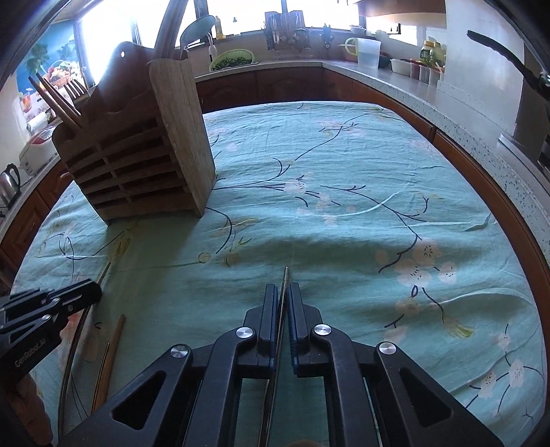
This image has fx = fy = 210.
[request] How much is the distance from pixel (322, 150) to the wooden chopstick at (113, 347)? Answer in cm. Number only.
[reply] 26.6
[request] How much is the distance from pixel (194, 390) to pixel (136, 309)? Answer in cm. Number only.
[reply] 9.3
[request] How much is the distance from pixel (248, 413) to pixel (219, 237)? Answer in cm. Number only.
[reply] 11.8
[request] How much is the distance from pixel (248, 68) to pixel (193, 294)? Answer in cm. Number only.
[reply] 110.2
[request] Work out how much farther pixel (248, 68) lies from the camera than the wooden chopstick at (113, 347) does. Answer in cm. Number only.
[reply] 70.6
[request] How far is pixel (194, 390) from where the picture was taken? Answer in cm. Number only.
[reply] 5.5
